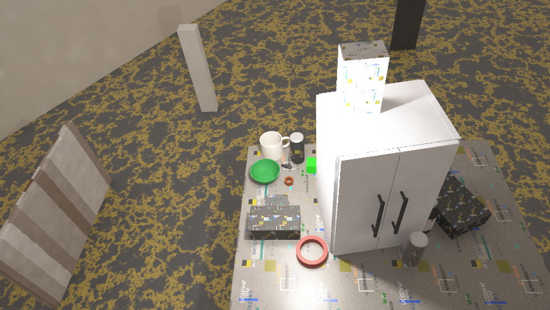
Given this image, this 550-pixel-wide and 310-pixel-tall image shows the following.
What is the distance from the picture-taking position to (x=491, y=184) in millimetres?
1329

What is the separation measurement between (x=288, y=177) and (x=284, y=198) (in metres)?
0.09

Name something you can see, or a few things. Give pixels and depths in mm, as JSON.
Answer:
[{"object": "box", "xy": [459, 208], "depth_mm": 1208}, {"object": "cube", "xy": [311, 165], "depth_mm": 1396}, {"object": "bowl", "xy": [265, 171], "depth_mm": 1449}, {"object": "can", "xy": [415, 248], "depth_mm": 1069}]

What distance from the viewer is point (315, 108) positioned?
283.6 centimetres

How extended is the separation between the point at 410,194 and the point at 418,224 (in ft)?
0.58

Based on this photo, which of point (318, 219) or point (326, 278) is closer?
point (326, 278)

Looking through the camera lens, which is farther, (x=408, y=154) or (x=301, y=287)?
(x=301, y=287)

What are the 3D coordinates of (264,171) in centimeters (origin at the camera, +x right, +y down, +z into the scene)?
(-4.0, 6.4, 144.9)

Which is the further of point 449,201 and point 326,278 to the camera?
point 449,201

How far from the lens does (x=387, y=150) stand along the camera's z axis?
853 millimetres

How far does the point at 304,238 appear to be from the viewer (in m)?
1.22

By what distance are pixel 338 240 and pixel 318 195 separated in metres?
0.21

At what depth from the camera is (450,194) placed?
4.093 feet

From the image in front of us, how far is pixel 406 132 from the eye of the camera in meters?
0.89

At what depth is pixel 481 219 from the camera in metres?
1.19

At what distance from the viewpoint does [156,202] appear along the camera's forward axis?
2.37 meters

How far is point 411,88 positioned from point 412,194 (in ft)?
0.92

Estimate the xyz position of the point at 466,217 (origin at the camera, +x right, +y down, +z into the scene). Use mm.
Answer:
(613, 199, 1185)
